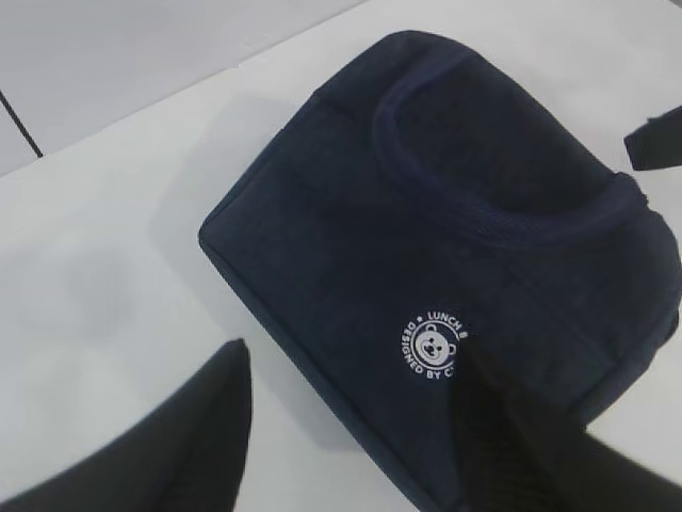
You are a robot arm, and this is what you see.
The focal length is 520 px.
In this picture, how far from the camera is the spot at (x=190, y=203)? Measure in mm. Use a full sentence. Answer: Measured from the camera, the spot at (x=190, y=203) is 446 millimeters away.
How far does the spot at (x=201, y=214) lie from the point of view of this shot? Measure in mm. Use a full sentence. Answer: Seen from the camera, the spot at (x=201, y=214) lies at a depth of 441 millimeters.
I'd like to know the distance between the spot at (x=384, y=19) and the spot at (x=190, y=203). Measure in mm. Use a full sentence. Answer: The straight-line distance between the spot at (x=384, y=19) and the spot at (x=190, y=203) is 309 millimeters.
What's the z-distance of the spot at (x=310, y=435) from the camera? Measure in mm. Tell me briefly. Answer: The scene depth at the spot at (x=310, y=435) is 358 millimeters.
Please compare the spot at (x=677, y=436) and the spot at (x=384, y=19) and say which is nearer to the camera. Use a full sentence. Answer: Weighing the spot at (x=677, y=436) against the spot at (x=384, y=19) for camera distance, the nearer is the spot at (x=677, y=436).
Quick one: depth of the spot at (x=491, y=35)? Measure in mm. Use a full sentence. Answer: The spot at (x=491, y=35) has a depth from the camera of 583 millimeters.
